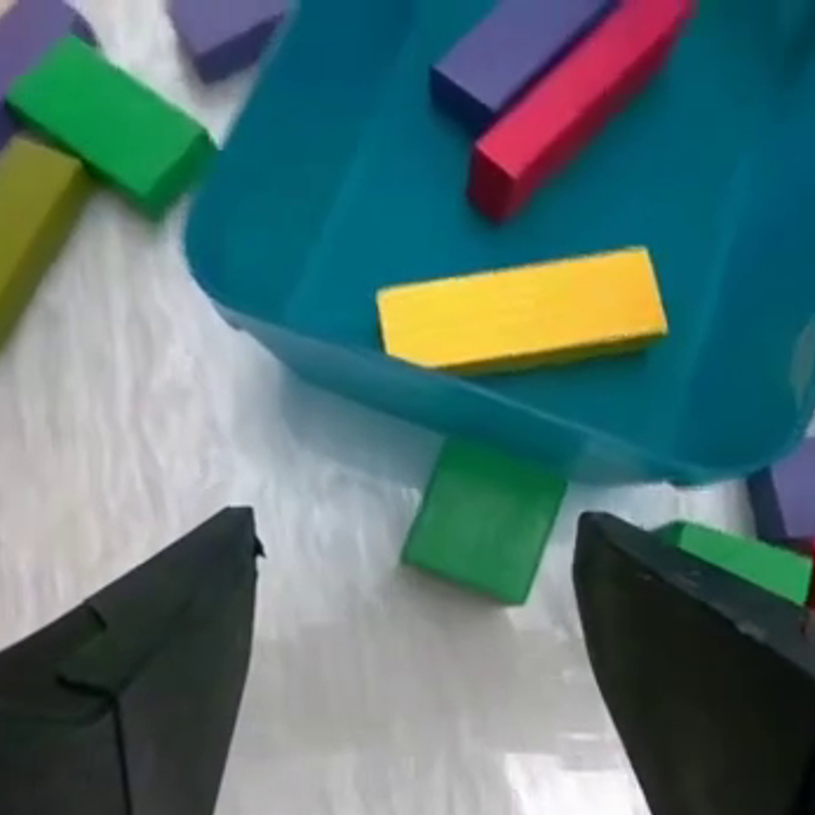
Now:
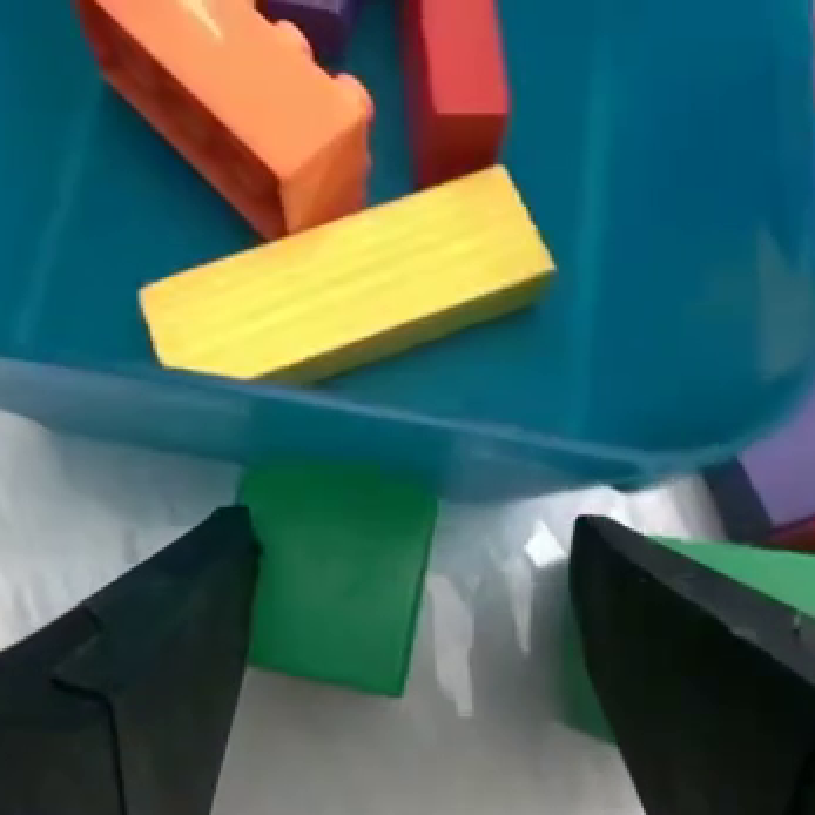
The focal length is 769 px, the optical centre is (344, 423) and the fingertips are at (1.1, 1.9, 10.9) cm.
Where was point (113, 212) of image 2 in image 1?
[367, 229]
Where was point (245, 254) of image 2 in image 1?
[455, 279]
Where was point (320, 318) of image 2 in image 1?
[497, 334]
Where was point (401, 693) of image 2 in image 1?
[523, 606]
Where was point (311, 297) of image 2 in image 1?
[495, 317]
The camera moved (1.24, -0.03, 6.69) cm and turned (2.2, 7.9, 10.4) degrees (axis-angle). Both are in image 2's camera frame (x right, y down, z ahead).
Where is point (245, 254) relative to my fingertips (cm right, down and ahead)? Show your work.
In image 1: (455, 279)
Lens distortion: small
Corrected for the turn = (455, 279) rotated by (-2.2, -7.9, -10.4) degrees = (324, 302)
Disparity in x = 324 - 245 = 79 px
Pixels from centre = 324 - 344 = -20 px
Depth = (focal length × move right - pixels from centre × move ahead) / disparity = (769 × 1.24 - (-20) × 6.69) / 79 = (953.56 - (-133.8)) / 79 = 1087.36 / 79 = 13.8 cm
Right of the camera = (x - centre x) × depth / focal length = (245 - 344) × 13.8 / 769 = -1.8 cm
Down from the camera = (y - centre y) × depth / focal length = (254 - 423) × 13.8 / 769 = -3.0 cm
Offset = (right, down, depth) - fingertips = (-1.8, -3.0, 13.8) - (1.1, 1.9, 10.9) = (-2.9, -4.9, 2.9) cm
Between the fingers? no
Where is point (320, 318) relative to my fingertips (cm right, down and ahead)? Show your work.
In image 1: (497, 334)
Lens distortion: small
Corrected for the turn = (497, 334) rotated by (-2.2, -7.9, -10.4) degrees = (374, 349)
Disparity in x = 374 - 320 = 54 px
Pixels from centre = 374 - 344 = 30 px
Depth = (focal length × move right - pixels from centre × move ahead) / disparity = (769 × 1.24 - 30 × 6.69) / 54 = (953.56 - 200.7) / 54 = 752.86 / 54 = 13.9 cm
Right of the camera = (x - centre x) × depth / focal length = (320 - 344) × 13.9 / 769 = -0.4 cm
Down from the camera = (y - centre y) × depth / focal length = (318 - 423) × 13.9 / 769 = -1.9 cm
Offset = (right, down, depth) - fingertips = (-0.4, -1.9, 13.9) - (1.1, 1.9, 10.9) = (-1.5, -3.8, 3.0) cm
Between the fingers? no
